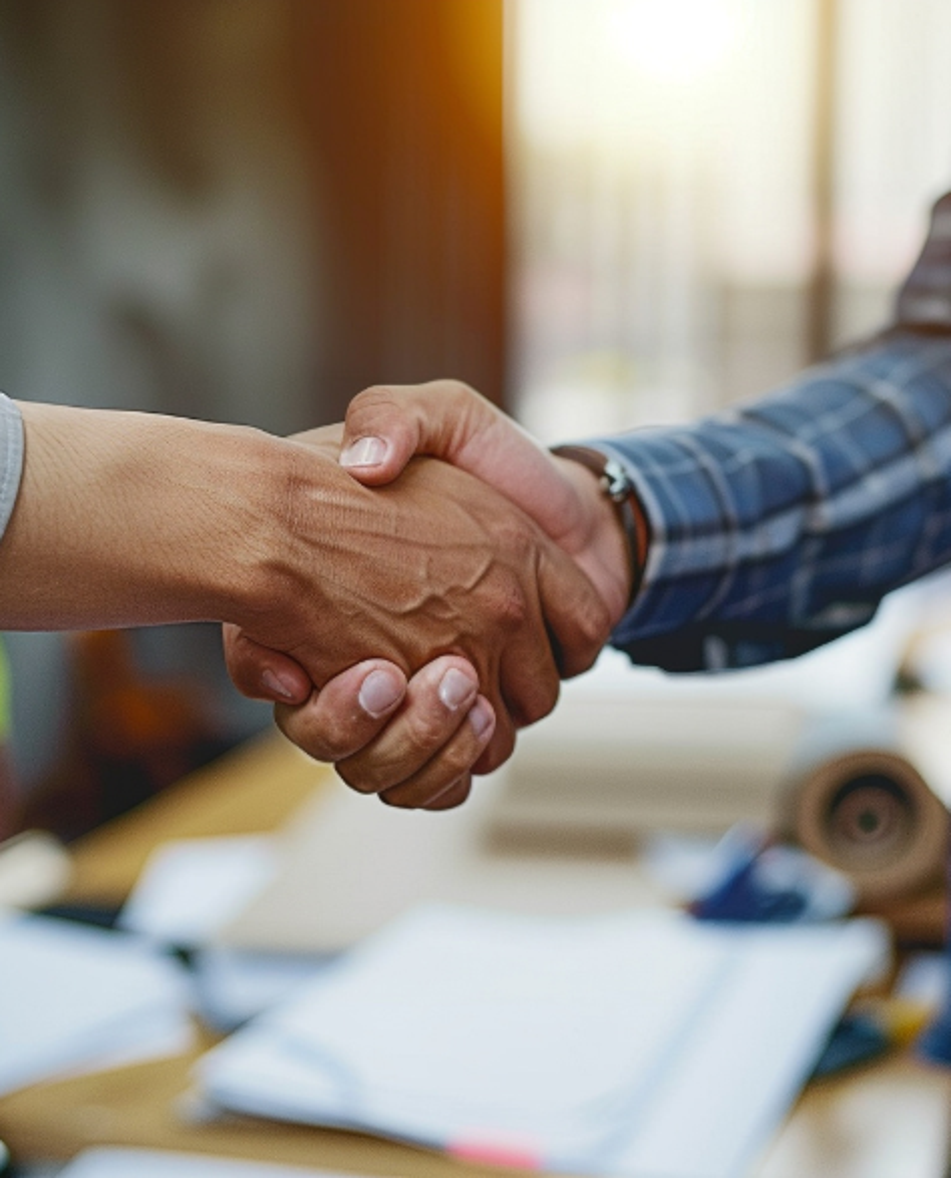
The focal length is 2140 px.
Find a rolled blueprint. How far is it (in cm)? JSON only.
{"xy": [867, 807], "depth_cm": 94.0}
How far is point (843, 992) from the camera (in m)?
0.868
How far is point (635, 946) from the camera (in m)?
0.918
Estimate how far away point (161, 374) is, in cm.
106.9
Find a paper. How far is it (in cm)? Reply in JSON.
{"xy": [556, 1040], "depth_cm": 82.8}
